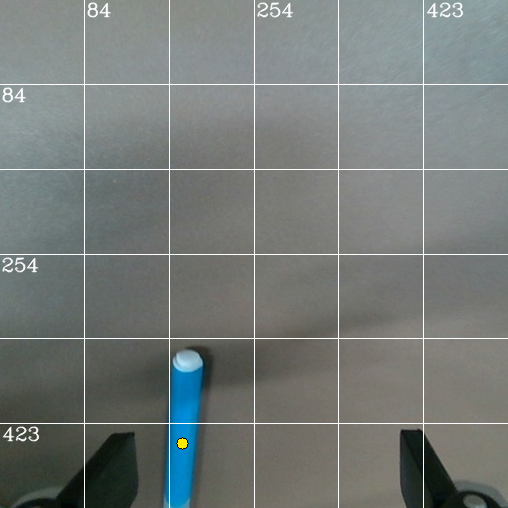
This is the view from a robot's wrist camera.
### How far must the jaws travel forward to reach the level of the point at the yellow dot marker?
2.9 in.

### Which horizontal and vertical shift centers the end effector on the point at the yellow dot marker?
Left 2.0 in, then down 1.5 in.

